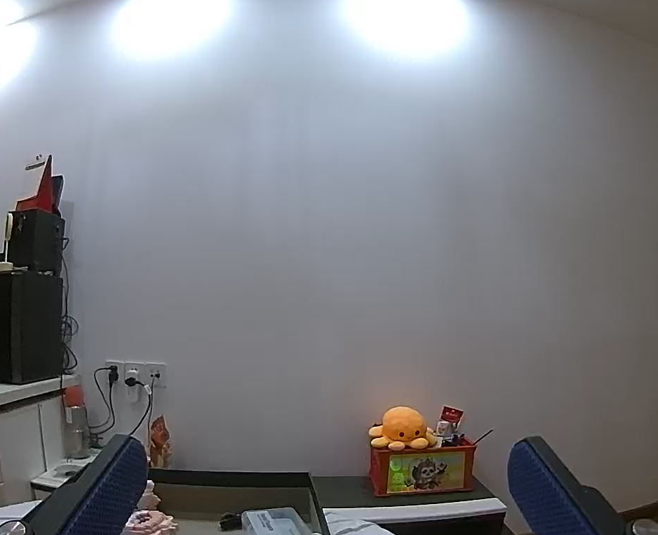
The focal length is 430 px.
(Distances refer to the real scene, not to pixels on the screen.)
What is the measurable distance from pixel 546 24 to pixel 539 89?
47.0cm

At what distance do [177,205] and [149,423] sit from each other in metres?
0.808

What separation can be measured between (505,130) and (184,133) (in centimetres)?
129.3

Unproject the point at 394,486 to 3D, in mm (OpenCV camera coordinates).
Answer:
(210, 680, 1225)

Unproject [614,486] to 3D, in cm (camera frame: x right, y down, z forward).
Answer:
(131.5, 94.8, 146.7)

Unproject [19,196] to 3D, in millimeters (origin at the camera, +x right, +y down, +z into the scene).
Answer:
(-1113, -290, 1264)

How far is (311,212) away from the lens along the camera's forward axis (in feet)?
5.100

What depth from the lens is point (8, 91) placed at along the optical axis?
1.586m

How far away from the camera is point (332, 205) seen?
156.2cm

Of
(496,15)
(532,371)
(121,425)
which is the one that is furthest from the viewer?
(496,15)

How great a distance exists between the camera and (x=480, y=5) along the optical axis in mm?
1745

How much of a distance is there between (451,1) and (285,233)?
4.582 ft

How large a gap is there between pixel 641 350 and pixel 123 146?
7.815 ft

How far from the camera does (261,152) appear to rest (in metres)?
1.577

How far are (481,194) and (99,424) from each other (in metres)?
1.709

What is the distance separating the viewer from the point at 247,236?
1530mm

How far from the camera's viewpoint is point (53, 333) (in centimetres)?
131.4

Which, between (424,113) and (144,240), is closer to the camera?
(144,240)

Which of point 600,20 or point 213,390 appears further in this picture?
point 600,20

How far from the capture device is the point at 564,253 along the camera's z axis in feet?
5.219

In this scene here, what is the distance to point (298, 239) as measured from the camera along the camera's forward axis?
153.8cm

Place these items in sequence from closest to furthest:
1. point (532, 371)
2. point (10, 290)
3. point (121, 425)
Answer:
point (10, 290)
point (121, 425)
point (532, 371)
